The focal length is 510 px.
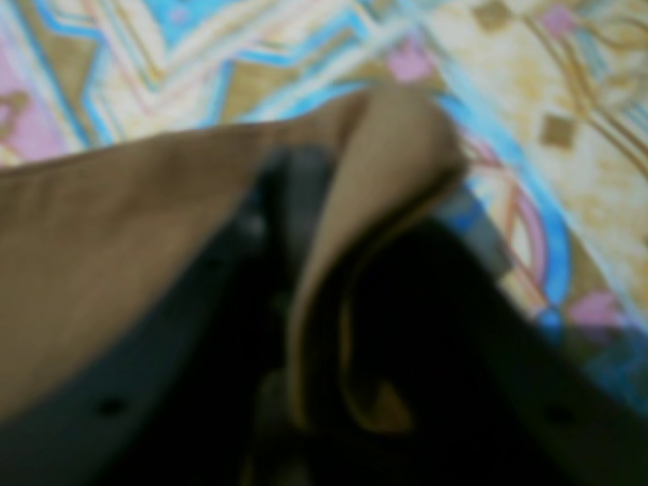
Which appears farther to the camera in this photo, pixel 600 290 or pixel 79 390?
pixel 600 290

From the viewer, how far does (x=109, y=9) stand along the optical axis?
138 mm

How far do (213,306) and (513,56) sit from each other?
9.7 cm

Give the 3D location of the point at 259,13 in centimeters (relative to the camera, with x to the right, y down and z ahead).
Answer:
(-1.7, -6.1, 13.3)

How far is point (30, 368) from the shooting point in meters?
0.118

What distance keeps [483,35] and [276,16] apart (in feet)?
0.176

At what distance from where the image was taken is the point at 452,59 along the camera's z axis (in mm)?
126

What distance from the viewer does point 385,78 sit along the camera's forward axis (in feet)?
0.418

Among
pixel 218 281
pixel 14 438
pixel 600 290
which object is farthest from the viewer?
pixel 600 290

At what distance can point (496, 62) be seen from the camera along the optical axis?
0.408ft

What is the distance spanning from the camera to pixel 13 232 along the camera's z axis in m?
0.123

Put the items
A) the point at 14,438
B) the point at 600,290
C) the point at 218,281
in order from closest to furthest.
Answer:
1. the point at 14,438
2. the point at 218,281
3. the point at 600,290

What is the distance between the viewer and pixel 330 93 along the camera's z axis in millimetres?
129

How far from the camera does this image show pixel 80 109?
0.137 m

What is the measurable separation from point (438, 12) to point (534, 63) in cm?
2.7

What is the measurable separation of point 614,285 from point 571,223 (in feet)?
0.055

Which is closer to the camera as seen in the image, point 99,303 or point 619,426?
point 619,426

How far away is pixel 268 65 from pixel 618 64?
0.087 m

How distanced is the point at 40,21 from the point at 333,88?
8.4cm

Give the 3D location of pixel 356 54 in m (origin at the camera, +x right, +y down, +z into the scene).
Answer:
(0.008, -0.049, 0.129)

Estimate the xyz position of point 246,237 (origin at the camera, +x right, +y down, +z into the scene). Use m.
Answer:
(-0.014, -0.001, 0.091)

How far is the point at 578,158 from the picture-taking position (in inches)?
4.70

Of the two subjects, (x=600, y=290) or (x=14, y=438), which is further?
(x=600, y=290)
